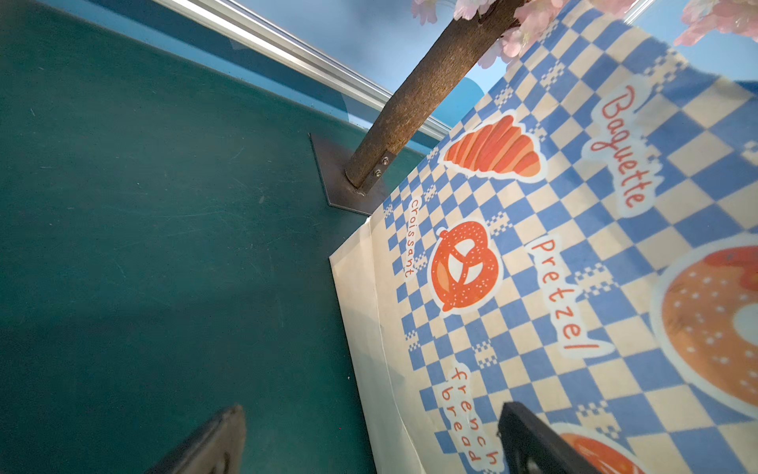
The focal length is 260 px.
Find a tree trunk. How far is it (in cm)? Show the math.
Position in the image: (464, 42)
Endpoints: (413, 70), (444, 98)
Apparent span = √((444 - 413)² + (98 - 70)²) = 42 px
Actual span ≈ 4.9 cm
Depth = focal length · actual span / apparent span = 260 · 4.9 / 42 = 30.3 cm
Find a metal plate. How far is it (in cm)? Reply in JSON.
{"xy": [343, 196], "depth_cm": 37.7}
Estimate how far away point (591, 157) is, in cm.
12.7
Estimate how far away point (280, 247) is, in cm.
27.3
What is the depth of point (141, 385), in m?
0.16
